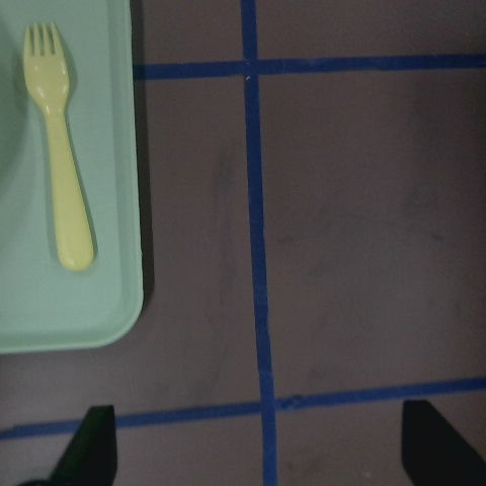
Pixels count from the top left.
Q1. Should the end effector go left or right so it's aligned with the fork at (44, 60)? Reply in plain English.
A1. With the gripper as reference, the fork at (44, 60) sits to the left.

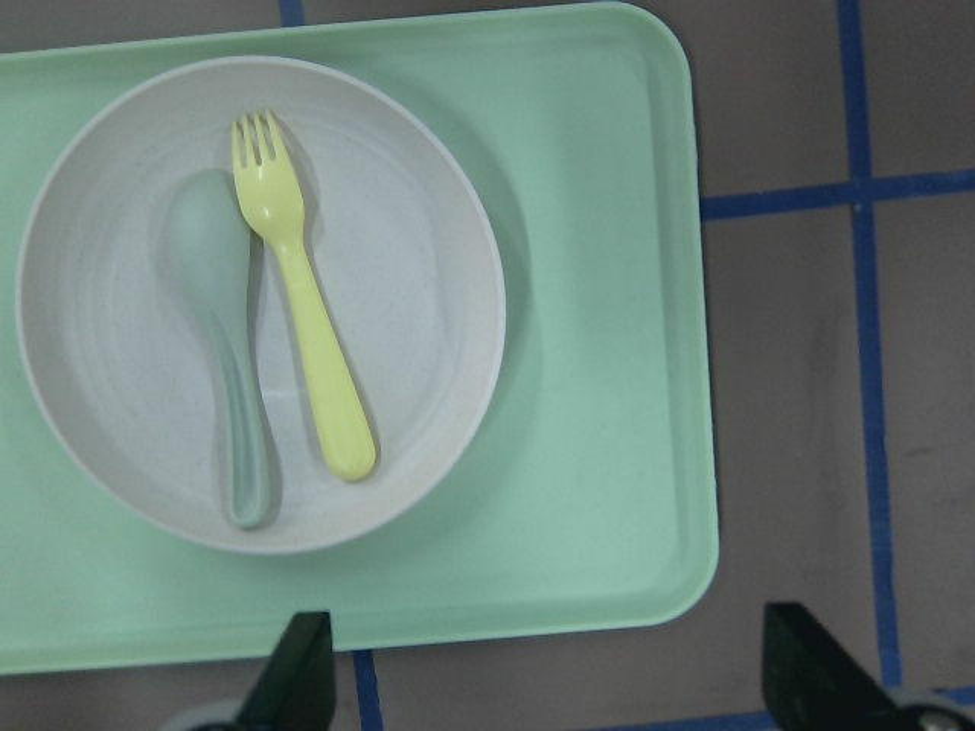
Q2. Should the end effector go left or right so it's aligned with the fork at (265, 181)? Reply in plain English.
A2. With the gripper as reference, the fork at (265, 181) sits to the left.

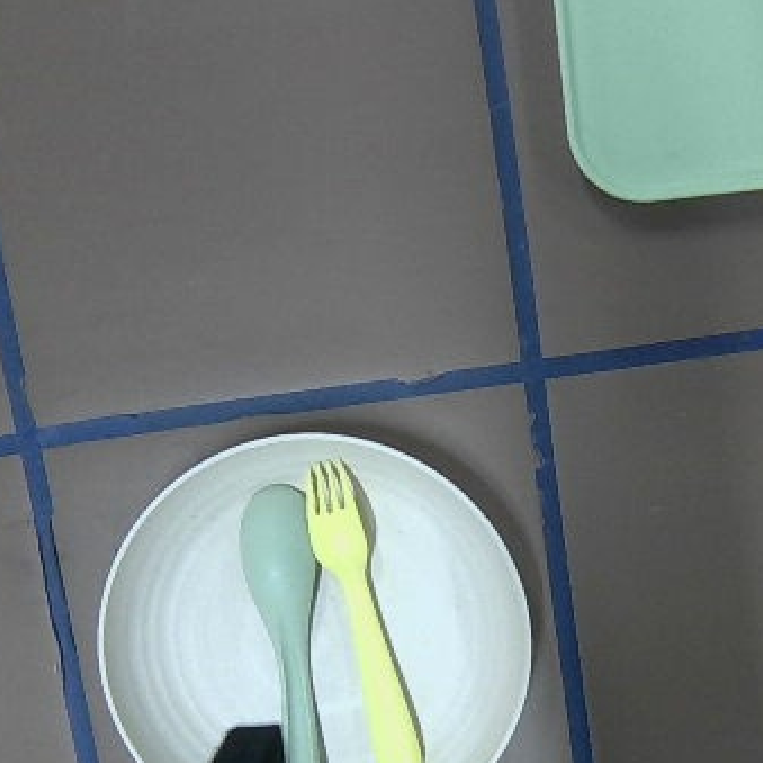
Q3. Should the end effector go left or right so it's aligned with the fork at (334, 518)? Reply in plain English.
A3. With the gripper as reference, the fork at (334, 518) sits to the left.

